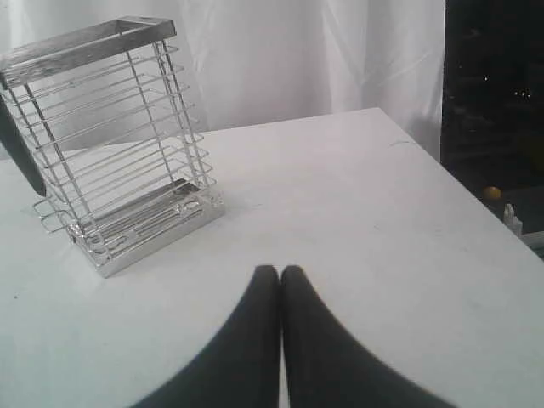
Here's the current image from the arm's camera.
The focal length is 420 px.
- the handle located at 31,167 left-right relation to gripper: Left.
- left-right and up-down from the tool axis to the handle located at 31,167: 8.2 in to the left, then 1.6 in down.
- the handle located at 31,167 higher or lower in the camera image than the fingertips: Higher.
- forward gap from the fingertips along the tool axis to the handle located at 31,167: 9.9 in.
